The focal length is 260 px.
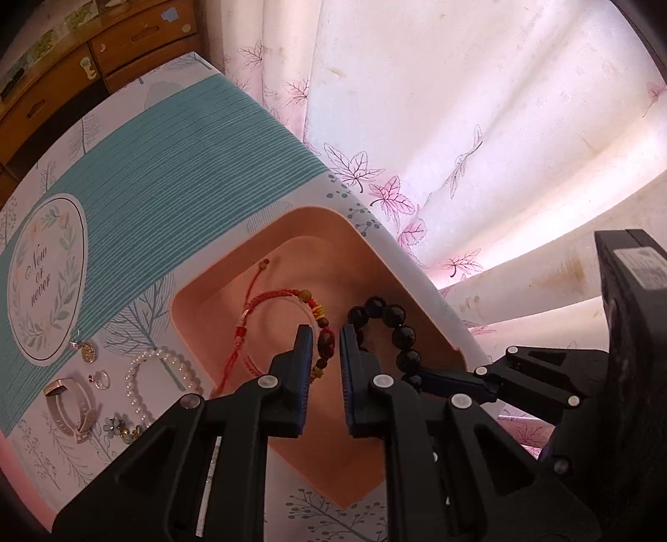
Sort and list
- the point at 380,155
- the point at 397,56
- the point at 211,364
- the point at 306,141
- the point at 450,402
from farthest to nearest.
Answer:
the point at 306,141 → the point at 380,155 → the point at 397,56 → the point at 211,364 → the point at 450,402

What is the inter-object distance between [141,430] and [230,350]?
0.387ft

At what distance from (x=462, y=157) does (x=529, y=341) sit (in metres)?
0.21

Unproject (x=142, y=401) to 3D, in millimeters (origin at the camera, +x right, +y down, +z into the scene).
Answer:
(-148, 113, 145)

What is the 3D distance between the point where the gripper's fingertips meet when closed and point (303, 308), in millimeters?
60

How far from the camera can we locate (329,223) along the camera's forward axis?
0.596 ft

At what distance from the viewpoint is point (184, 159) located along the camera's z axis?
0.697ft

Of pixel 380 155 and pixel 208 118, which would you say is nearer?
pixel 208 118

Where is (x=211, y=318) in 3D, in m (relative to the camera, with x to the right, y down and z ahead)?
(-0.084, 0.041, 0.173)

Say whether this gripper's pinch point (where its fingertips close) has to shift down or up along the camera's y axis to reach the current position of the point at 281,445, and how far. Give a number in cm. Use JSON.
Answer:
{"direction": "down", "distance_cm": 9.9}

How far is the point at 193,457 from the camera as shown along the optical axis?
4.8cm

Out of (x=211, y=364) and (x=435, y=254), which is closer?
(x=211, y=364)

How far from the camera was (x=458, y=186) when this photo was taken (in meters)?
0.23

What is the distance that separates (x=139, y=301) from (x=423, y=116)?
0.34 meters

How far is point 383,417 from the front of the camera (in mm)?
68

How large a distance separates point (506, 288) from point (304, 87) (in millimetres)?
446

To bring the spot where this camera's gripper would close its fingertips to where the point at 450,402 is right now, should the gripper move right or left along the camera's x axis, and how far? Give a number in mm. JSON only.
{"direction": "right", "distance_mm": 40}

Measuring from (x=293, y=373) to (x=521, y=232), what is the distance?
0.23m

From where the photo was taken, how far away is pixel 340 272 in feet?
0.66

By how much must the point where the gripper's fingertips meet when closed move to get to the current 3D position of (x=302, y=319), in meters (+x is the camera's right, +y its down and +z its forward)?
(-0.017, 0.007, 0.055)

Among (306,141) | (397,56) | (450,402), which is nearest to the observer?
(450,402)

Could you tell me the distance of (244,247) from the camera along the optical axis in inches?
6.25

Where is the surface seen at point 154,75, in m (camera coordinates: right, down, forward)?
(-0.268, -0.293, 0.250)

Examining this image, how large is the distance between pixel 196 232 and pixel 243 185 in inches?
2.31

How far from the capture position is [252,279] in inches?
7.40

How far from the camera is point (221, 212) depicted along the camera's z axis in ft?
0.67
